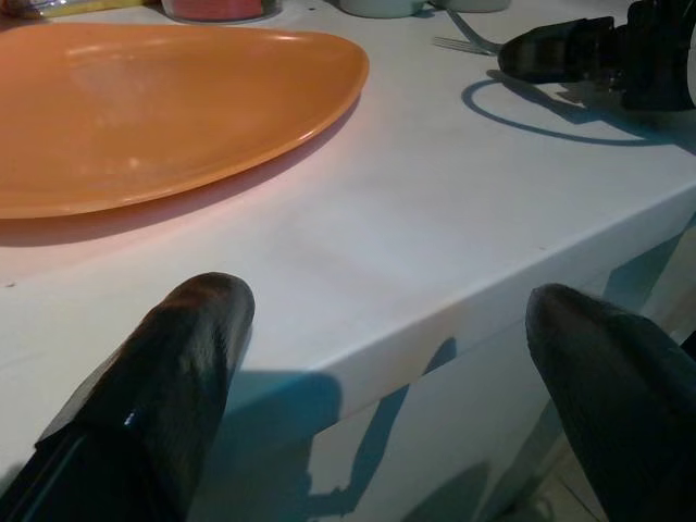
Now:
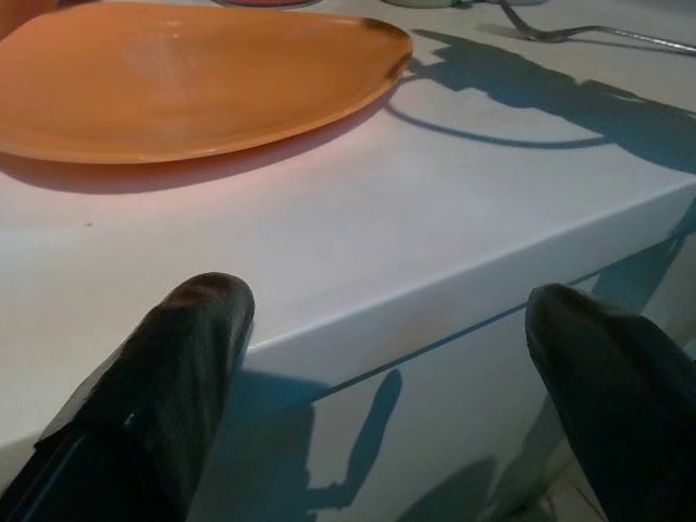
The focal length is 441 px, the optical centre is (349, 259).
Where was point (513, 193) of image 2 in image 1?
[481, 212]
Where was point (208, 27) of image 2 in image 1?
[163, 49]
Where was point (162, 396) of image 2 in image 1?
on the gripper
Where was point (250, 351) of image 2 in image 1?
hidden
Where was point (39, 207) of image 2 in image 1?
out of view
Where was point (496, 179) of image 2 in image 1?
[463, 199]
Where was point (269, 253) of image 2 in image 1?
hidden
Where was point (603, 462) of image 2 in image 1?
on the gripper
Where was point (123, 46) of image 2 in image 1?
[74, 72]
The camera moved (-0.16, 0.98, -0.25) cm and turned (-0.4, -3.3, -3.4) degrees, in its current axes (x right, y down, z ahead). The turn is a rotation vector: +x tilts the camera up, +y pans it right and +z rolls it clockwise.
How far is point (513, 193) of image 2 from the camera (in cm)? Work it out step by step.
In image 1: (481, 212)
Lens distortion: small
With the camera's turn undone = (481, 212) rotated by (0.4, 3.3, 3.4) degrees = (512, 217)
Shift in y = 217 − 193 = 24 px
Pixels from centre = 217 − 259 = -42 px
Depth = (focal length × move down − pixels from centre × move ahead) / shift = (441 × 0.98 − (-42) × (-0.25)) / 24 = (432.18 − 10.5) / 24 = 421.68 / 24 = 17.6 cm
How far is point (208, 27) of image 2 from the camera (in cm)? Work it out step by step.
In image 1: (163, 49)
Lens distortion: small
With the camera's turn undone = (163, 49) rotated by (0.4, 3.3, 3.4) degrees = (204, 40)
Shift in y = 40 − 27 = 13 px
Pixels from centre = 40 − 259 = -219 px
Depth = (focal length × move down − pixels from centre × move ahead) / shift = (441 × 0.98 − (-219) × (-0.25)) / 13 = (432.18 − 54.75) / 13 = 377.43 / 13 = 29.0 cm
